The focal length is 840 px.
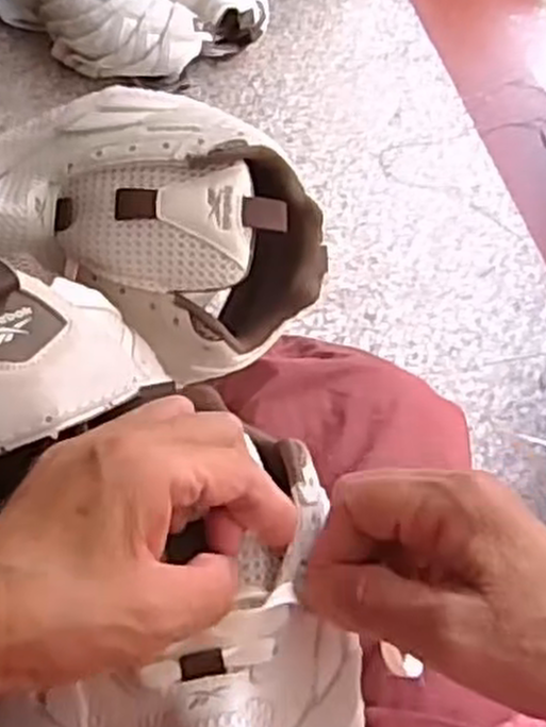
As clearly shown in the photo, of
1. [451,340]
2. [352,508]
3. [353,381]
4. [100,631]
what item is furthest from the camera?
[451,340]

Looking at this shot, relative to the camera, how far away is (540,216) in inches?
44.26

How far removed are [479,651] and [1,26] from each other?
1.34 meters

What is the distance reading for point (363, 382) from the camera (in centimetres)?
53.3

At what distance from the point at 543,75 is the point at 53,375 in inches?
45.84

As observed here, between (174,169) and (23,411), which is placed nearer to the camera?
(23,411)

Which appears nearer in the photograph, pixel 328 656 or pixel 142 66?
pixel 328 656

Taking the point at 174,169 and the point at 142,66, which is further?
the point at 142,66

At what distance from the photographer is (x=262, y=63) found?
127.6 centimetres

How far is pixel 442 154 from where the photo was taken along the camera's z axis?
117.3 centimetres

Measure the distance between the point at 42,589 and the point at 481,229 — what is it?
36.81 inches

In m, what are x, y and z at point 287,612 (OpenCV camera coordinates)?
(0.005, 0.089, 0.321)

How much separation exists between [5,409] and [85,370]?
3.7cm

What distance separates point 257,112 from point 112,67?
0.733 ft

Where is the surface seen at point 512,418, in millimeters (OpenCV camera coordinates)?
(265, 58, 963)

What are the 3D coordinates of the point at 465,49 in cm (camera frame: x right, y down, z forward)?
(30.9, -50.2, 130.2)

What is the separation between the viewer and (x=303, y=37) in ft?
4.29

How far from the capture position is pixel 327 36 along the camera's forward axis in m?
1.31

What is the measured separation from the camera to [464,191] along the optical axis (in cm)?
113.0

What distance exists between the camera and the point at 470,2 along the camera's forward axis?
1.37m

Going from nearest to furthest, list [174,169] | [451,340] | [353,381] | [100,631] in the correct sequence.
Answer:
1. [100,631]
2. [174,169]
3. [353,381]
4. [451,340]

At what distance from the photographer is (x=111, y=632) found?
0.859 feet

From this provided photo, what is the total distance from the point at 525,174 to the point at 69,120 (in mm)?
888
